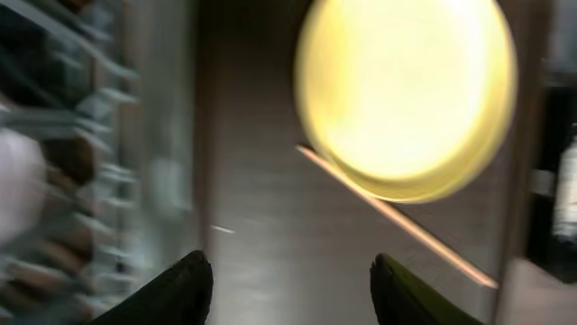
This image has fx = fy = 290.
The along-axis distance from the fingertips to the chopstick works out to 5.4 inches.
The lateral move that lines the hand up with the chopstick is 3.7 inches to the right.
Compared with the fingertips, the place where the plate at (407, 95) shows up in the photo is higher.
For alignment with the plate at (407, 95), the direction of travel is right.
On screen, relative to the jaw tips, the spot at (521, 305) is lower.
